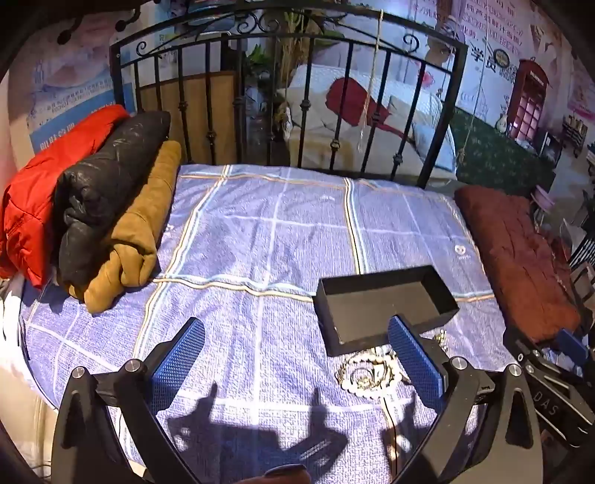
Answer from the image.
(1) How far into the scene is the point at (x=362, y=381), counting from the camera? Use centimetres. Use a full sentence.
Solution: Looking through the camera, the point at (x=362, y=381) is about 23.3 centimetres away.
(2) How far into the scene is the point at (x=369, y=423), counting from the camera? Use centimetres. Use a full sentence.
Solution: Looking through the camera, the point at (x=369, y=423) is about 19.1 centimetres away.
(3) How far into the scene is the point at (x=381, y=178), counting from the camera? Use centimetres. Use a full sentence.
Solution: Looking through the camera, the point at (x=381, y=178) is about 118.9 centimetres away.
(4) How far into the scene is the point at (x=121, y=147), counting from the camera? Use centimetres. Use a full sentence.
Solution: Looking through the camera, the point at (x=121, y=147) is about 26.1 centimetres away.
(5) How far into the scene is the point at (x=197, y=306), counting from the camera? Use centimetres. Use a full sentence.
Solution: Looking through the camera, the point at (x=197, y=306) is about 28.0 centimetres away.
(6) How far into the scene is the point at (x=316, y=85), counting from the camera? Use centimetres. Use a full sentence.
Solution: Looking through the camera, the point at (x=316, y=85) is about 133.7 centimetres away.
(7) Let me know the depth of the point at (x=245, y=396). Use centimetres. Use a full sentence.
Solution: The distance between the camera and the point at (x=245, y=396) comes out to 20.6 centimetres.
